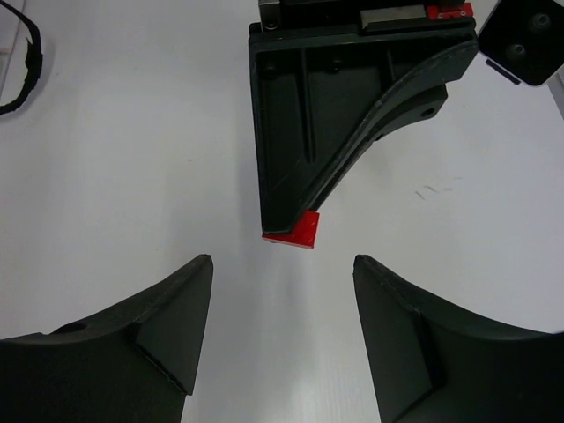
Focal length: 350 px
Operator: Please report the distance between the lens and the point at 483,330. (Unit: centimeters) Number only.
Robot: 7.2
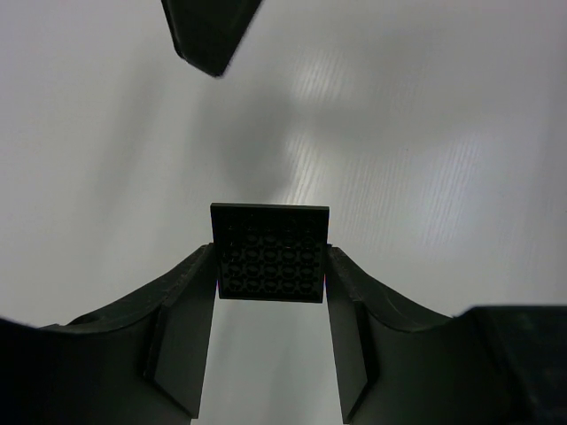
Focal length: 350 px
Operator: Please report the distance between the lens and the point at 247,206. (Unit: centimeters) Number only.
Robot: 14.0
